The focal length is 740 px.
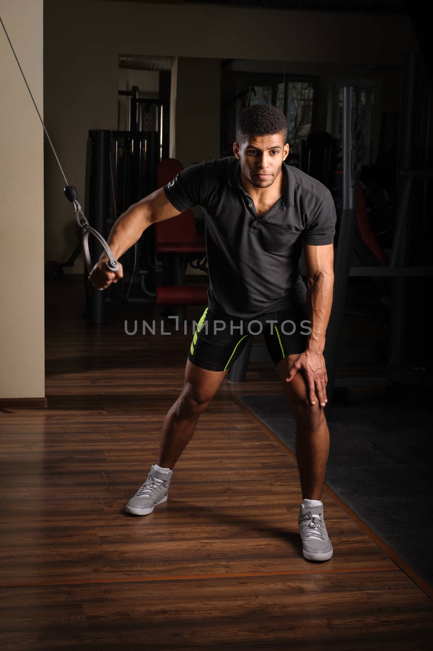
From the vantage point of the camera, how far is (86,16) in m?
8.73

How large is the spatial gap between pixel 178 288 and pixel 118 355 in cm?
97

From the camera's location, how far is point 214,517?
8.16 feet

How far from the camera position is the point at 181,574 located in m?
2.08

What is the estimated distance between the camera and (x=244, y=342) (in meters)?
2.32

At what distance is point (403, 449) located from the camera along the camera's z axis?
326 centimetres

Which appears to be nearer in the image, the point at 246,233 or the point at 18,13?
the point at 246,233

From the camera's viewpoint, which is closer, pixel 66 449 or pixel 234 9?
pixel 66 449

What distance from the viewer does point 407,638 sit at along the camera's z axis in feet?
5.88

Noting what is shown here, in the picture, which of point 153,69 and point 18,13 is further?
point 153,69

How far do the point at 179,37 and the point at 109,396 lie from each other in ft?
19.8

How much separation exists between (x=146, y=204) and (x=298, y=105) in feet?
23.8

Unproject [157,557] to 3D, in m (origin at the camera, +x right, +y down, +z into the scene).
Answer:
(-0.17, 0.69, 2.18)

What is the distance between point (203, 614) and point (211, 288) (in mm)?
969

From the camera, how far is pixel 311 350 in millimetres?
2166

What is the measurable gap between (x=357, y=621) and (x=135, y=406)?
7.17 ft

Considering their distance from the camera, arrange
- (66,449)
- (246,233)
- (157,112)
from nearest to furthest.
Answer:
1. (246,233)
2. (66,449)
3. (157,112)

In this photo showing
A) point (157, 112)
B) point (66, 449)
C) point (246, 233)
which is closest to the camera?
point (246, 233)

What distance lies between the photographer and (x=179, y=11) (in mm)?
8719

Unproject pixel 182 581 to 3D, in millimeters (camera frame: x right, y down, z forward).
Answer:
(-94, 707, 2037)

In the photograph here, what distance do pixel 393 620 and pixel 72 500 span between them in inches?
47.5

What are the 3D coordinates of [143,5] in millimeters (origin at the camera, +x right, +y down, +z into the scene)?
(-860, -3753, 8664)

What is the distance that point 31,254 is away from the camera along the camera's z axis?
11.6 ft
